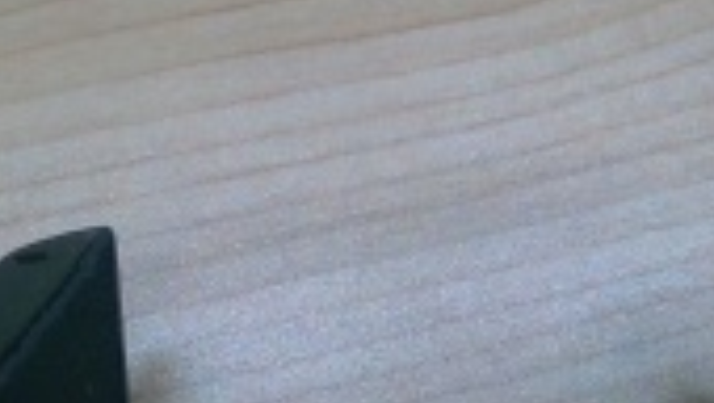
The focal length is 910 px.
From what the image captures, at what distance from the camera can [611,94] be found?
13.2 centimetres

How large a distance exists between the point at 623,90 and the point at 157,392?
7.8 cm

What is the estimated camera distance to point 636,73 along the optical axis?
13.5 cm

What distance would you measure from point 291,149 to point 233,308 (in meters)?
0.025

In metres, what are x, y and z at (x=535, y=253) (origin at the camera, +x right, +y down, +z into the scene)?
(0.023, 0.007, 0.119)

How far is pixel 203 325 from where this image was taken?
113mm

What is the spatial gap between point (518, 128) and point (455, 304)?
2.9 cm

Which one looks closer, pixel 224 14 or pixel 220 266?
pixel 220 266

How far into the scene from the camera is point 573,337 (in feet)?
0.372

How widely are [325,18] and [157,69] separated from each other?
0.026 m

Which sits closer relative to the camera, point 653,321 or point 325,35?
point 653,321

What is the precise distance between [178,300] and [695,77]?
81 mm

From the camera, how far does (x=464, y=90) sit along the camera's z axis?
5.20 inches

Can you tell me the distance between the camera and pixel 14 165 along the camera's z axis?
4.86 inches

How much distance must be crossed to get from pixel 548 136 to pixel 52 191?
0.068 metres

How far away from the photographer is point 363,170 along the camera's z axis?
0.125 m

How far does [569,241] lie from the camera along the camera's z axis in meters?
0.120

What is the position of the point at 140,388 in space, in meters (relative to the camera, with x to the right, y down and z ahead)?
(-0.026, 0.023, 0.109)

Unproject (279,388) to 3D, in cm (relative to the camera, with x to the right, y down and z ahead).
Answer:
(-0.9, 2.3, 10.9)

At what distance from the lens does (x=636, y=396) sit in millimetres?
110
